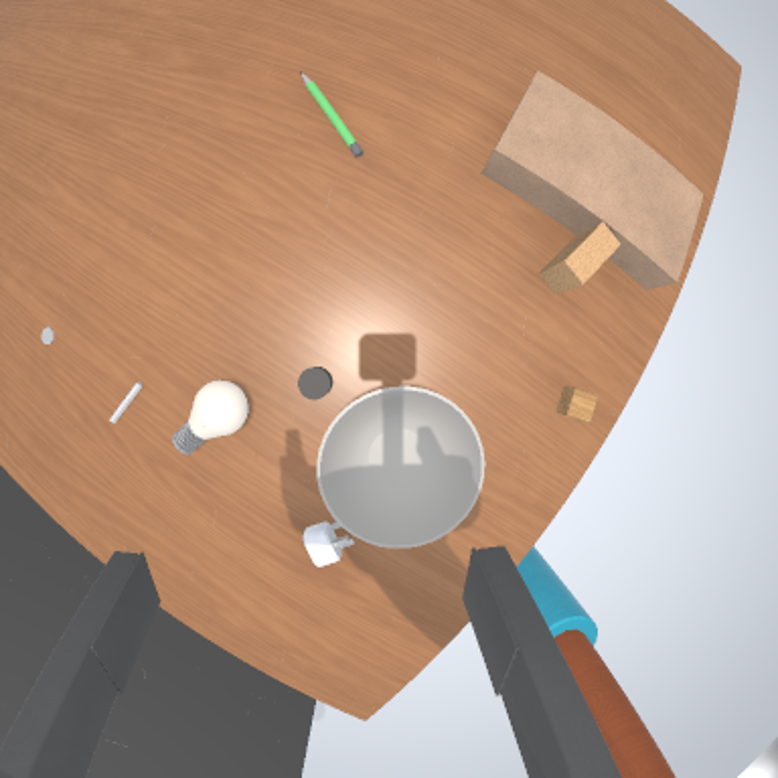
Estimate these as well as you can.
* **left or right from the fingertips to the driver bit near (126, 402):** left
* **sideways and up-down fingertip shift to the box near (580, 258) (cm; positive means left and down):** [-22.3, -10.0]
* **depth reading for the pen near (333, 116) (cm):** 37.0
* **left-right and up-down from the gripper's centerline to the pen near (333, 116) (cm; positive means left and down):** [-1.1, -24.0]
* **Euclidean distance to the block near (576, 404) from fingertips (cm):** 34.0
* **L/R of the bowl near (400, 467) w.r.t. gripper:** right
* **side shift to align with pixel (215, 416) (cm; positive means left):** 9.4
* **lateral correction for the bulb near (211, 416):** left
